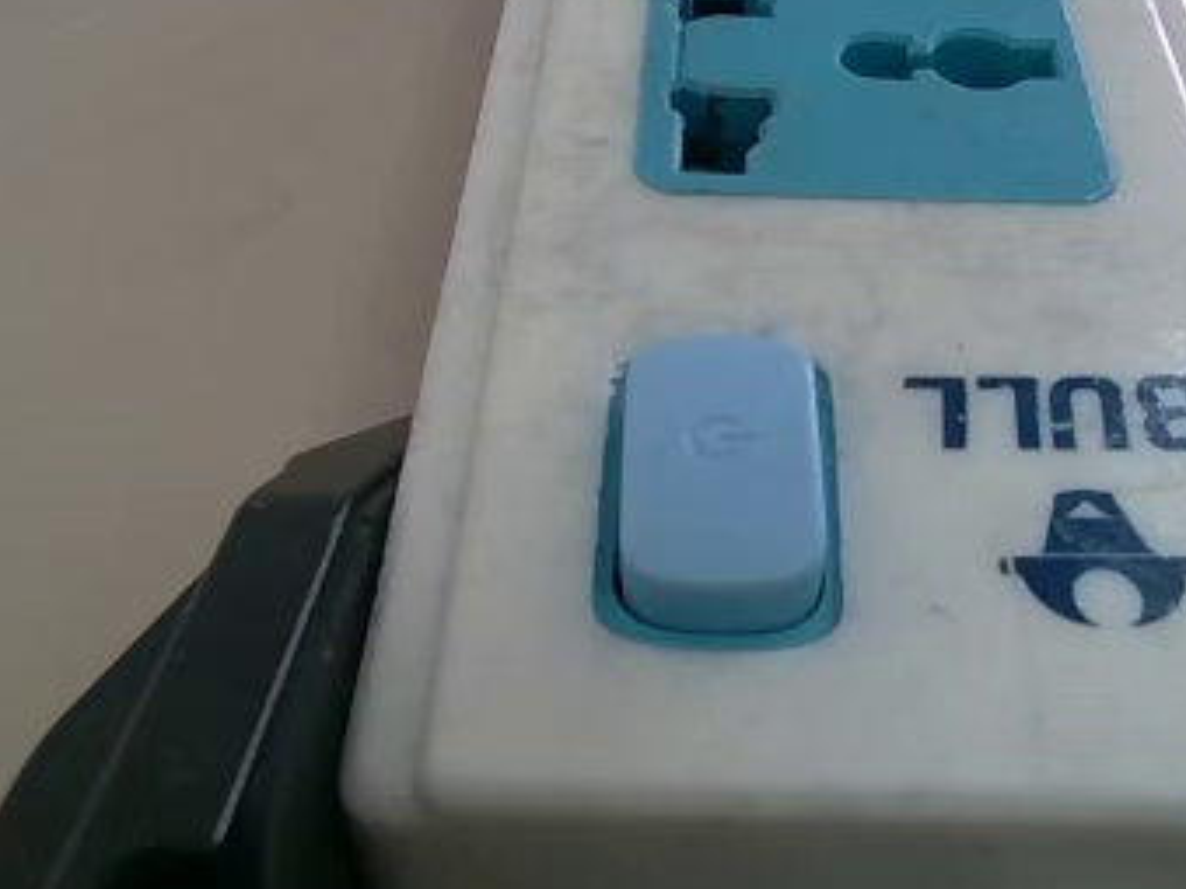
Input: If this photo were flipped top-to-bottom, on which side would the power strip near (904, 638) appear, right or left?
Output: right
Input: Would a negative result for the width of the power strip near (904, 638) minus the width of the pale blue switch near (725, 432) indicate a calculation mistake?
Output: yes
Input: Which would you need a smaller bag to carry, the power strip near (904, 638) or the pale blue switch near (725, 432)?
Output: the pale blue switch
Input: If the camera pans steadily, which direction, right or left, makes the power strip near (904, 638) drop out of view soonest?
Output: left
